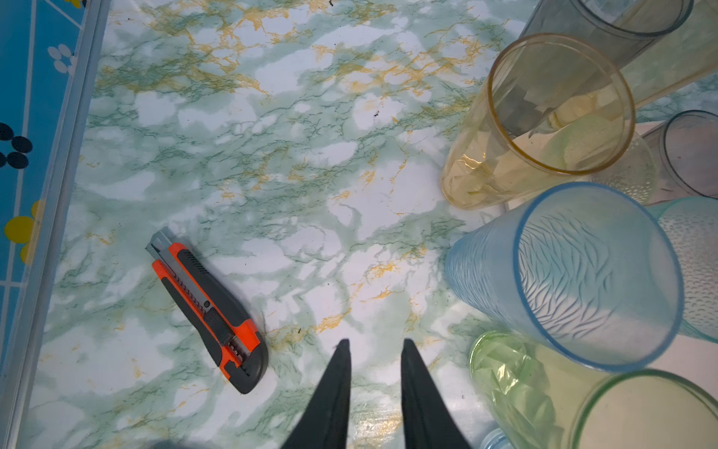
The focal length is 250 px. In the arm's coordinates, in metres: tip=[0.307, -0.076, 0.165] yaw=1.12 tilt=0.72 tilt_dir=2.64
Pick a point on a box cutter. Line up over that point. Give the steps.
Box cutter: at (206, 311)
Going straight down, the gripper lands at: (365, 307)
Gap right in the image ~ -0.146 m
Gap up in the image ~ 0.001 m
Image right, in the arm's axes = (cos(yaw), sin(yaw)) = (cos(1.12), sin(1.12)) = (0.436, 0.900)
Image up, in the arm's axes = (-sin(yaw), cos(yaw)) = (-0.900, 0.436)
Move = gap right * image right + gap up * image up = -0.146 * (0.436, 0.900) + 0.001 * (-0.900, 0.436) = (-0.065, -0.131) m
Target = tip + move = (0.307, -0.076) + (-0.065, -0.131) = (0.242, -0.207) m
Length of the move = sqrt((-0.065)**2 + (-0.131)**2) = 0.146 m
Lined up before moving (within 0.02 m)? 0.146 >= 0.02, so no
